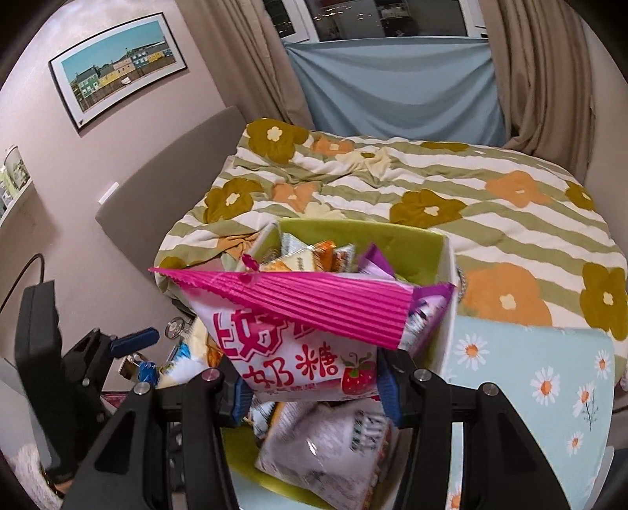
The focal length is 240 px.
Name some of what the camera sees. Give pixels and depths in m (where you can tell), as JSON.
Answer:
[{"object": "green box", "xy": [412, 245], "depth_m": 0.288}, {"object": "daisy-print tabletop", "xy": [530, 377]}, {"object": "green-striped floral quilt", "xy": [432, 188], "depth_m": 0.758}]

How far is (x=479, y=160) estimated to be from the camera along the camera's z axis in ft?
2.419

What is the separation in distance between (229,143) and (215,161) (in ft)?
0.539

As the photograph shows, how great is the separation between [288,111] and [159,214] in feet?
2.948

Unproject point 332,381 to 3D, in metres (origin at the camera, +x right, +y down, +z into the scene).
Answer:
(0.007, 0.046, 0.089)

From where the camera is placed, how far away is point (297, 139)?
0.980m

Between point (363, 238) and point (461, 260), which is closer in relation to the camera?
point (363, 238)

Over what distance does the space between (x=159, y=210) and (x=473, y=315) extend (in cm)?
126.1

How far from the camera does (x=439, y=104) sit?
985mm

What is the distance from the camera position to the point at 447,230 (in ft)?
1.948

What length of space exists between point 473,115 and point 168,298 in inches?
78.87

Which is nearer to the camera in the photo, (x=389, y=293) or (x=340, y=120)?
(x=389, y=293)

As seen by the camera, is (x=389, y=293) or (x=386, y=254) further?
(x=386, y=254)

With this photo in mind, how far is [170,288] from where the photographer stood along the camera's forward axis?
2.916 feet

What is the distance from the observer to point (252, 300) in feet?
0.245

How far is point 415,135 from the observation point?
1.212 metres

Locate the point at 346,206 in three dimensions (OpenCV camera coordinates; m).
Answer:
(0.114, -0.212, 0.827)

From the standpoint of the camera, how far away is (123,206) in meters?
0.801
